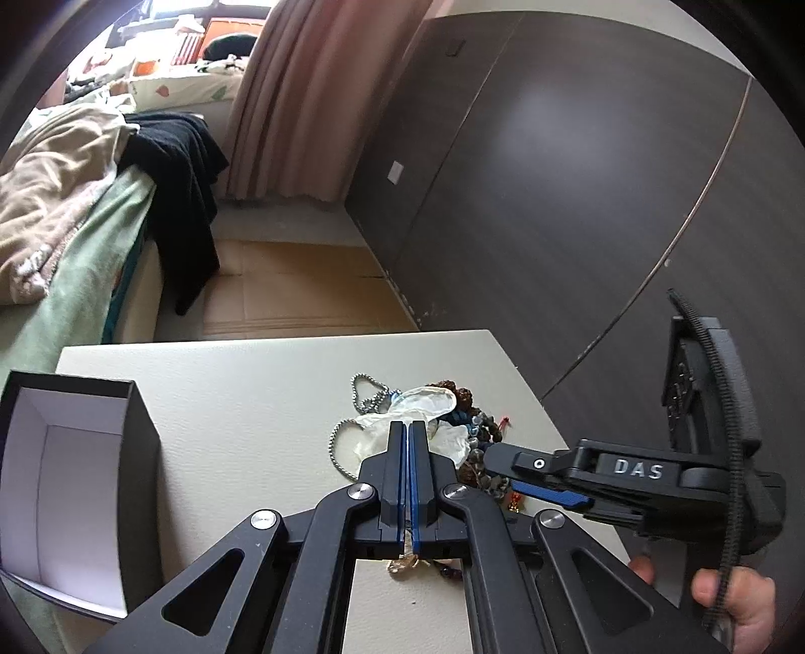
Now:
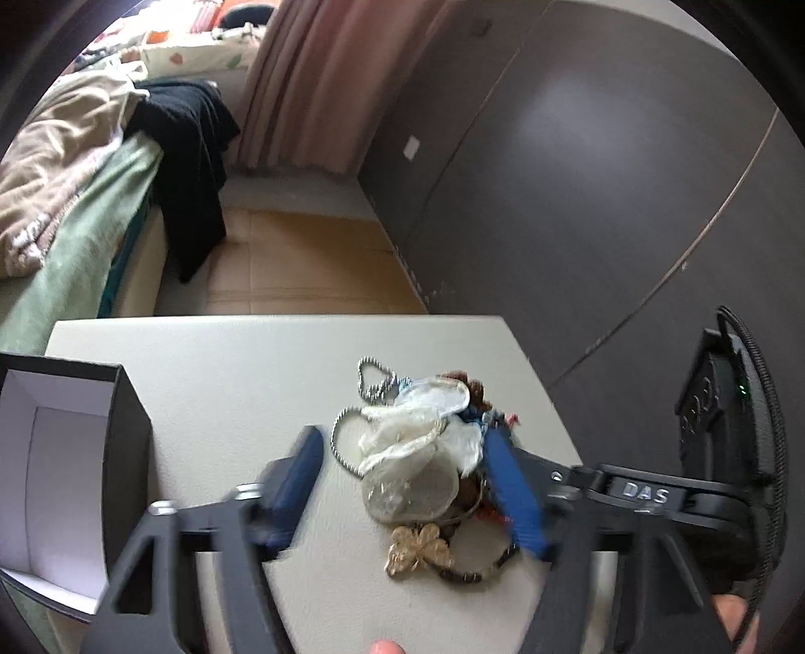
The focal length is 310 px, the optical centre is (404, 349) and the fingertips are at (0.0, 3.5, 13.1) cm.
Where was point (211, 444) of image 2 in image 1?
[215, 457]
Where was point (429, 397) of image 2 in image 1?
[419, 404]
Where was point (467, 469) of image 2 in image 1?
[457, 464]
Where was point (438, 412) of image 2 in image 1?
[426, 416]
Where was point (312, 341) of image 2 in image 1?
[307, 360]
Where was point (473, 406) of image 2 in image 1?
[462, 411]
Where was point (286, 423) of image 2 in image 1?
[285, 436]
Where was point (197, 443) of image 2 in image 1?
[203, 457]
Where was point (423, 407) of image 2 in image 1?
[413, 413]
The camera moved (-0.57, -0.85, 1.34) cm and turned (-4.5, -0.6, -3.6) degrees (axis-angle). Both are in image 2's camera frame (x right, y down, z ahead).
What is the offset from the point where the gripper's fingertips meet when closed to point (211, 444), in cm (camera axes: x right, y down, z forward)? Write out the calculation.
In image 1: (215, 457)
Lens distortion: large, but it has little effect on this depth
Corrected for the turn = (215, 457) rotated by (4.5, 0.6, 3.6) degrees = (218, 418)
Shift in y = 418 − 444 = -26 px
Pixels from centre = 418 − 349 = 69 px
Depth = (focal length × move down − pixels from centre × move ahead) / shift = (310 × (-0.85) − 69 × 1.34) / (-26) = (-263.5 − 92.46) / (-26) = -355.96 / (-26) = 13.7 cm
Right of the camera ≈ -10.4 cm
Down from the camera ≈ 5.1 cm
Offset = (right, down, depth) − fingertips = (-10.4, 5.1, 13.7) − (0.0, 3.5, 13.1) = (-10.4, 1.6, 0.6) cm
Would closing now pinch that exact spot? no
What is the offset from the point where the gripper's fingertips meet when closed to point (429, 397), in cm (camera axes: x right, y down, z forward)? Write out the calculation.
In image 1: (419, 404)
Lens distortion: small
Corrected for the turn = (419, 404) rotated by (4.5, 0.6, 3.6) degrees = (419, 380)
Shift in y = 380 − 397 = -17 px
Pixels from centre = 380 − 349 = 31 px
Depth = (focal length × move down − pixels from centre × move ahead) / shift = (310 × (-0.85) − 31 × 1.34) / (-17) = (-263.5 − 41.54) / (-17) = -305.04 / (-17) = 17.9 cm
Right of the camera = (x − centre x) × depth / focal length = (429 − 404) × 17.9 / 310 = 1.4 cm
Down from the camera = (y − centre y) × depth / focal length = (397 − 349) × 17.9 / 310 = 2.8 cm
Offset = (right, down, depth) − fingertips = (1.4, 2.8, 17.9) − (0.0, 3.5, 13.1) = (1.4, -0.7, 4.8) cm
Would closing now pinch that exact spot? no
